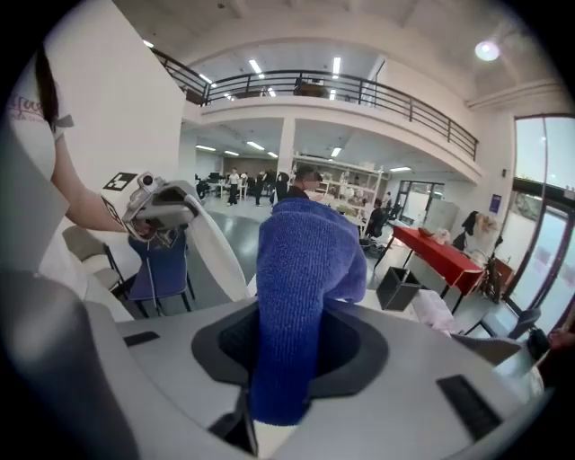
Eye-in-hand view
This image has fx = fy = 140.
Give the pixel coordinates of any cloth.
(301, 288)
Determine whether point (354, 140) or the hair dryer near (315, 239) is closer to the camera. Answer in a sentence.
I can't find the hair dryer in this picture.
